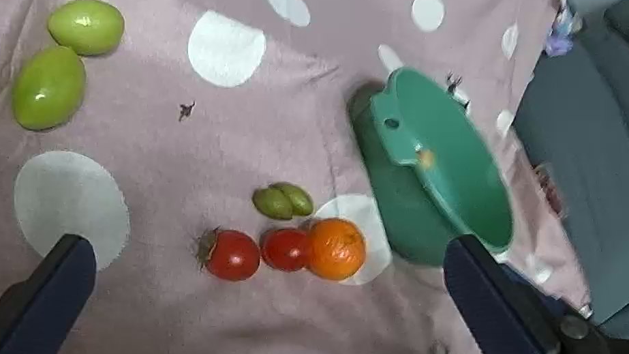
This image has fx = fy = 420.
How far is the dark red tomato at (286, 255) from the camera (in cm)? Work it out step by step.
Physical size ~ 2.7 cm
Edge pixels: (286, 228), (286, 271)
Size in pixels = 271 - 228 = 43 px
Depth = focal length * physical size / size in pixels = 420 * 2.7 / 43 = 26.4 cm
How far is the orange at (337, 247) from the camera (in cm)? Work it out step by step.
Physical size ~ 4.2 cm
Edge pixels: (336, 280), (339, 218)
Size in pixels = sqrt((339 - 336)**2 + (280 - 218)**2) = 62 px
Depth = focal length * physical size / size in pixels = 420 * 4.2 / 62 = 28.5 cm
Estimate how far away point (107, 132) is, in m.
0.239
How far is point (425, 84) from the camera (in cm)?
43.7
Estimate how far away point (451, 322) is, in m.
0.324
